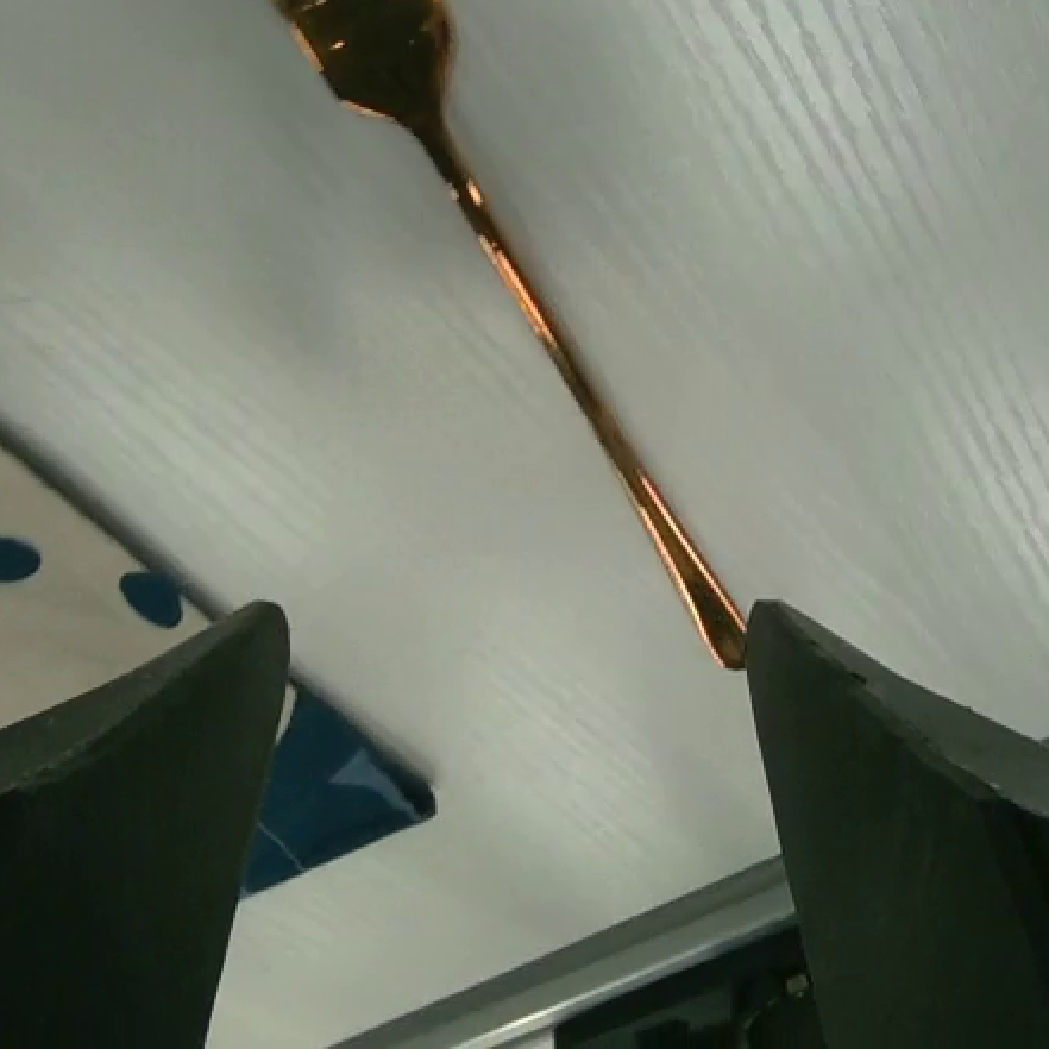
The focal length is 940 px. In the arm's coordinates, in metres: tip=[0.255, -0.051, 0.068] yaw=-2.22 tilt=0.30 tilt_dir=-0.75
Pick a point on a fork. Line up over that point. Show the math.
Fork: pixel (491, 241)
Going straight down, the gripper lands at: (509, 433)
Error right in the picture ≈ -0.003 m
Error up in the picture ≈ 0.042 m
Picture right, in the arm's axes = (cos(yaw), sin(yaw)) = (cos(-2.22), sin(-2.22)) = (-0.605, -0.797)
Picture up, in the arm's axes = (-sin(yaw), cos(yaw)) = (0.797, -0.605)
Move = error right · picture right + error up · picture up = -0.003 · (-0.605, -0.797) + 0.042 · (0.797, -0.605) = (0.035, -0.023) m
Target = tip + move = (0.255, -0.051) + (0.035, -0.023) = (0.290, -0.074) m
Length of the move = √(0.035² + (-0.023)²) = 0.042 m
Lined up to begin with (within 0.02 m)? 0.042 ≥ 0.02, so no
